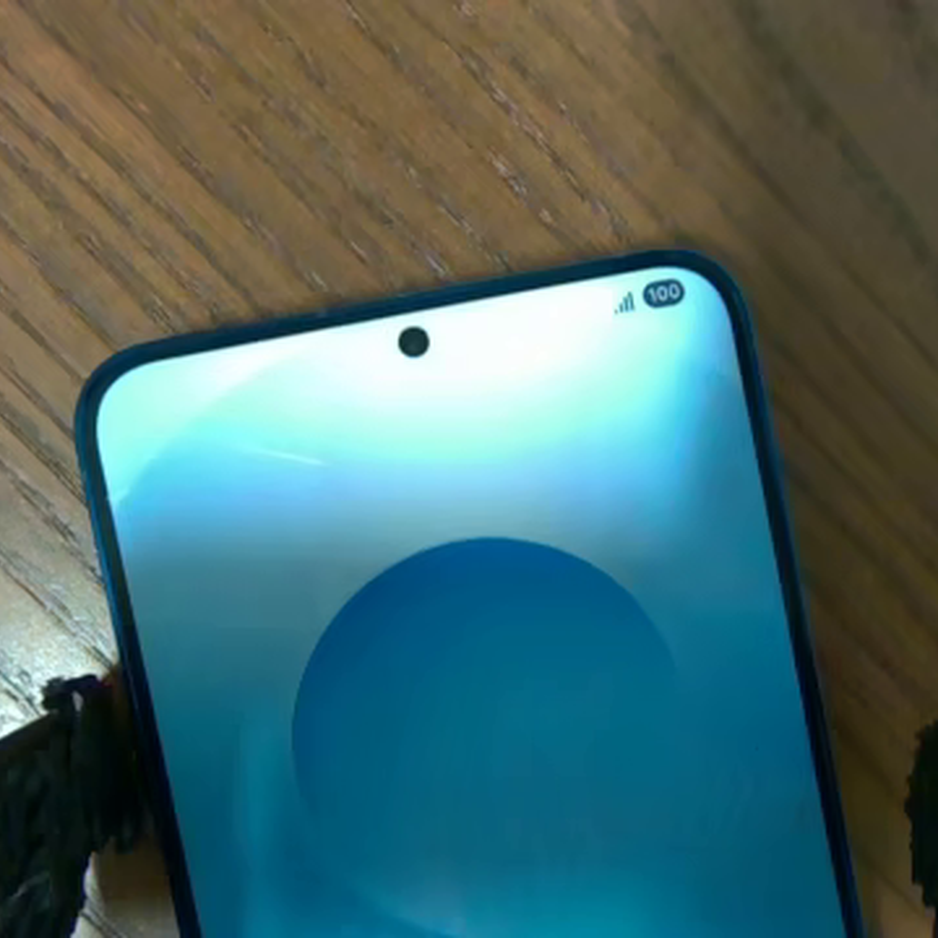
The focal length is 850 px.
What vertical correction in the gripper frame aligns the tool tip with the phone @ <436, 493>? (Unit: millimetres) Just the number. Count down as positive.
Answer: -29
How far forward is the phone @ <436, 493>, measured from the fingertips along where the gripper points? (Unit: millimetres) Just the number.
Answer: 12
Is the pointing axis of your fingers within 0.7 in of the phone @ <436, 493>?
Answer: No
